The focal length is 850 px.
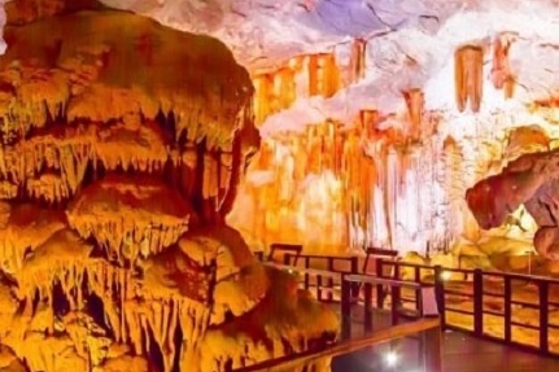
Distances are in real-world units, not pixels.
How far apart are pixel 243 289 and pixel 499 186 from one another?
2505mm

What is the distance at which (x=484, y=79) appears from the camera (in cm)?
1433

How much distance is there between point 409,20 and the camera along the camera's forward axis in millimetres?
12832

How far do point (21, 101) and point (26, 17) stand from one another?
111 centimetres

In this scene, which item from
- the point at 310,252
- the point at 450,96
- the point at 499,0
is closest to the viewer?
the point at 499,0

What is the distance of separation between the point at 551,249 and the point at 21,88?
3791mm

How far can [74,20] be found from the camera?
632cm

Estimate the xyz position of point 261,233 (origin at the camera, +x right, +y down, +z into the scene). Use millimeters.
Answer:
(-407, 1106, 19850)

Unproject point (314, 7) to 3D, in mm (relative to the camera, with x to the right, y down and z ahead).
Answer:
(536, -2735, 12771)

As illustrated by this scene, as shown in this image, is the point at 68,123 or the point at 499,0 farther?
the point at 499,0

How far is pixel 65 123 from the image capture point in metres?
5.92

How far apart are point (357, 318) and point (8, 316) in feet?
20.1

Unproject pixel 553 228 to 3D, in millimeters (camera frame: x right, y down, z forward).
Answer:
(1265, 198, 3850)

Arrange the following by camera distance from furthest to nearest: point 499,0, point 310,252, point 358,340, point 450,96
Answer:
point 310,252 → point 450,96 → point 499,0 → point 358,340

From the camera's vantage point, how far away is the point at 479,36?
43.6 ft

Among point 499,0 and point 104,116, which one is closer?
point 104,116

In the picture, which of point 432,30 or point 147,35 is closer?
point 147,35

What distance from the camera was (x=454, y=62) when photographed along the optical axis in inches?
552

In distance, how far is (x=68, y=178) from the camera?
19.4ft

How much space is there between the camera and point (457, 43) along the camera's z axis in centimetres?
1362

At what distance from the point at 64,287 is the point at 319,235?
44.8 ft

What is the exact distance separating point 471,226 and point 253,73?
5.79 meters

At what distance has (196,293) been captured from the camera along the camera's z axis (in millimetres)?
5689
